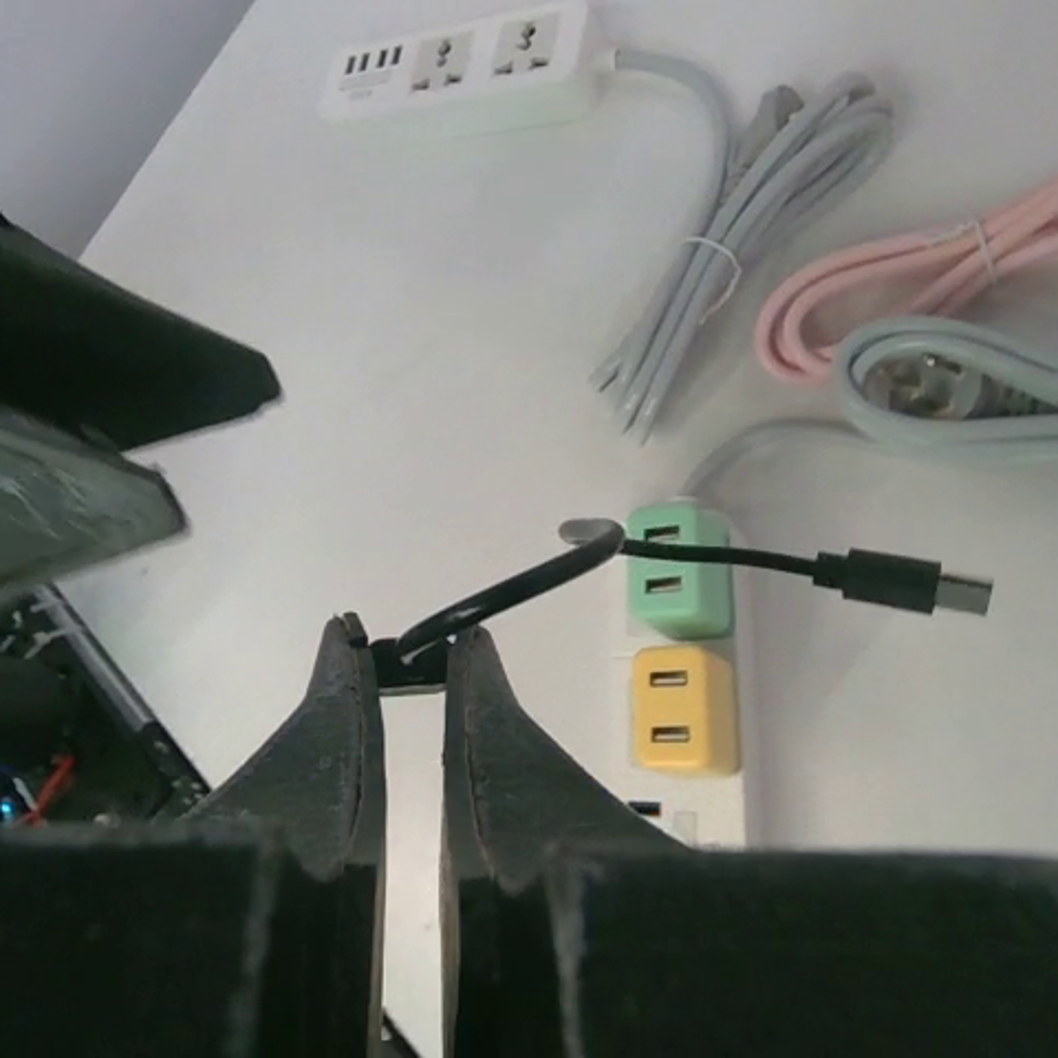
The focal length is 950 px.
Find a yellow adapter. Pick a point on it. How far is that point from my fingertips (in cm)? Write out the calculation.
Where the fingertips would meet: pixel (418, 637), depth ≈ 14.9 cm
Yellow adapter: pixel (684, 673), depth ≈ 30.8 cm
Forward = object depth - fingertip depth = 30.8 - 14.9 = 15.9 cm
Right of the fingertips ≈ 8.4 cm
Down from the fingertips ≈ 3.0 cm
Total distance = √(forward² + right² + down²) = √(15.9² + 8.4² + 3.0²) = 18.2 cm
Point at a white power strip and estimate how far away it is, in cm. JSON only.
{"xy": [488, 76], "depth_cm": 48.2}
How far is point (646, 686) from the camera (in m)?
0.31
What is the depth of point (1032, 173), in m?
0.37
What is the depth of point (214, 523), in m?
0.53
